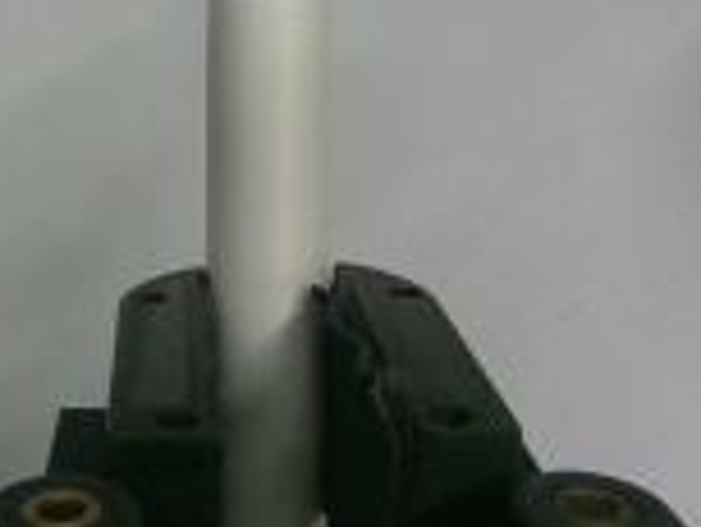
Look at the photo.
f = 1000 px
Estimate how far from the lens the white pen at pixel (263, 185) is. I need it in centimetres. 9 cm
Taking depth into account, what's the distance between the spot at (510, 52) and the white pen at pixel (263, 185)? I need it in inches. 5 in
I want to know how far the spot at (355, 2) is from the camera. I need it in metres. 0.21 m
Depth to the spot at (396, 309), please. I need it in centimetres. 9 cm
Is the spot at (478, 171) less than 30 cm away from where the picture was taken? yep
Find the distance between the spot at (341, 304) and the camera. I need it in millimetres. 91 mm
